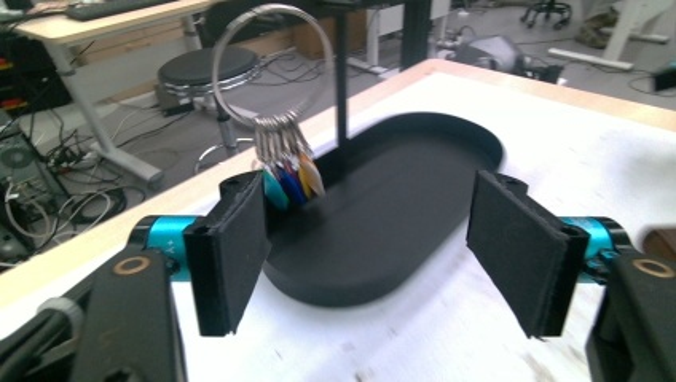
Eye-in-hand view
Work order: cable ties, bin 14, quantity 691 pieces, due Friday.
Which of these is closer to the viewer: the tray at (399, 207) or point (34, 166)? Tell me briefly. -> That would be the tray at (399, 207).
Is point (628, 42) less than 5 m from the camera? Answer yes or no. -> yes
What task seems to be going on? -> A gripper seems to be handling a bunch of keys on a big ring at a black tray.
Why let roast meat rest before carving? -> Resting helps the meat keep its juices when it is cut.
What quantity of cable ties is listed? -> The work order lists 691 pieces.
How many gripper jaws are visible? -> Two jaws.
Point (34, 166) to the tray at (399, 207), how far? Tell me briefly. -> About 1.48 m.
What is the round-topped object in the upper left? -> A black stool.
